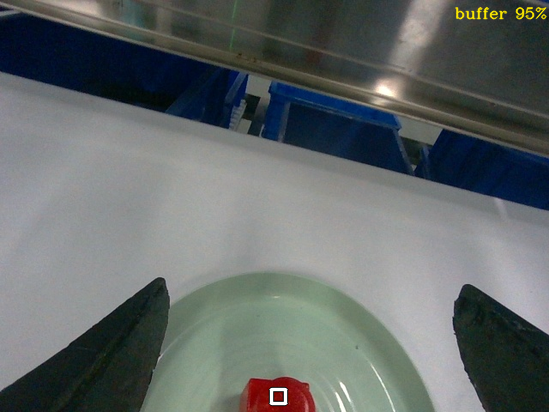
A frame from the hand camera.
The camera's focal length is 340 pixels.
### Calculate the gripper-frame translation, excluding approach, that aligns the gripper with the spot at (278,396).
0.010 meters to the left, then 0.071 meters down

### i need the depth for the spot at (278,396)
~0.146 meters

